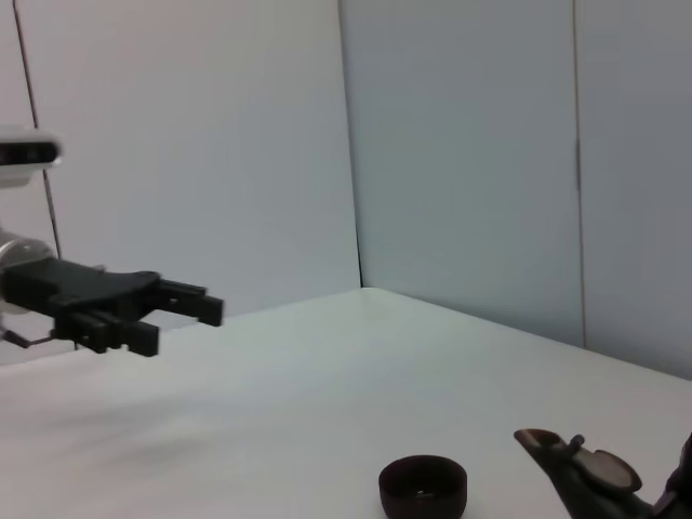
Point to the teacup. (423,487)
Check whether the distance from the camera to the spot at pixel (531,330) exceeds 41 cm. Yes.
